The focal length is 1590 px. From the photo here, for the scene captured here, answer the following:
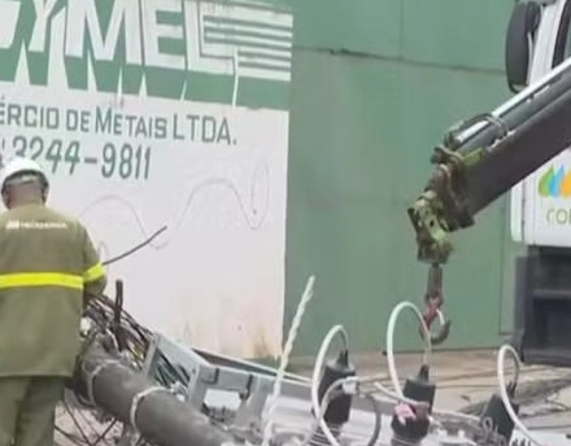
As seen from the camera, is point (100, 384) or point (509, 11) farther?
point (509, 11)

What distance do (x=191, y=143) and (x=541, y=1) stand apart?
4073mm

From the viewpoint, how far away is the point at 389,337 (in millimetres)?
5959

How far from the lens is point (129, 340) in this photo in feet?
27.6

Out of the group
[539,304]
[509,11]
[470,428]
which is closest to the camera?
[470,428]

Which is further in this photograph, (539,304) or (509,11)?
(509,11)

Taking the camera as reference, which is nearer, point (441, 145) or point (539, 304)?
point (441, 145)

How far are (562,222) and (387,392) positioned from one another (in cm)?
331

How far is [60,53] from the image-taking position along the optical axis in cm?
1207

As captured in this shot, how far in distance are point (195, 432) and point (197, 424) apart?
4 cm

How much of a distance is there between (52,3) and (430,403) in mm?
6435

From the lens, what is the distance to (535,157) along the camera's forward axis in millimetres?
7521

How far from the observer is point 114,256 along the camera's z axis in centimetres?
1237

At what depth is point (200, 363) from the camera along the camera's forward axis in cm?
773

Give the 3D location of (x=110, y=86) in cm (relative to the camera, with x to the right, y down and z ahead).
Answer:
(-136, -107, 1243)

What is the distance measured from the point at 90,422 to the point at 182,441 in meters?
1.63

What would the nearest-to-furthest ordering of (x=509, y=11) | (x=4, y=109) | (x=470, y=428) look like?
(x=470, y=428), (x=4, y=109), (x=509, y=11)

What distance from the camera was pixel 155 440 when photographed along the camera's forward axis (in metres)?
7.41

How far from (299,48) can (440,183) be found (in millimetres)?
7275

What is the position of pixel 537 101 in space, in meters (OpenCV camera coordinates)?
(1.19, -0.57, 7.55)

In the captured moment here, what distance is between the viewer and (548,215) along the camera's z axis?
9879 millimetres

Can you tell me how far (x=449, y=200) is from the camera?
727 cm

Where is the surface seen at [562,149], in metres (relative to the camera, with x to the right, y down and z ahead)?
(1.33, -0.35, 7.66)
